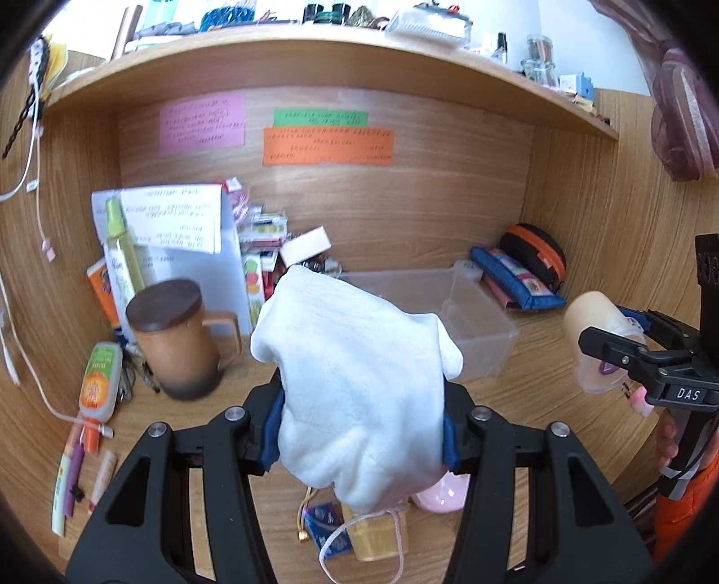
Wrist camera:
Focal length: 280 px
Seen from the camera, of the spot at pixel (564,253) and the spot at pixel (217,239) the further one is the spot at pixel (564,253).
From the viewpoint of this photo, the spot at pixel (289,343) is 8.4 cm away.
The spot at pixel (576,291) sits 40.0 cm from the camera.
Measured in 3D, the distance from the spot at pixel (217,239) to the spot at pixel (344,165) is 25.0 cm.
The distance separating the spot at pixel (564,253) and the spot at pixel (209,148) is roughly 64.8 cm.
